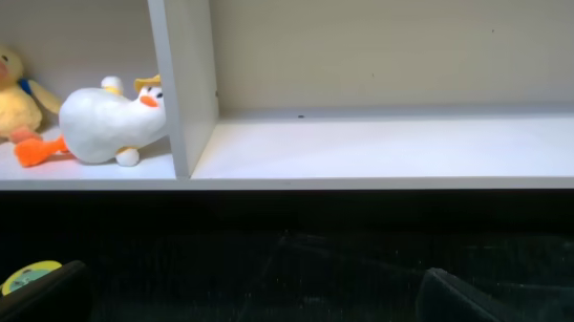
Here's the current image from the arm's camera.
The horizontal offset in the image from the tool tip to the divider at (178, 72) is 8.9 centimeters left.
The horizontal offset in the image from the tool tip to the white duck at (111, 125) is 16.5 centimeters left.
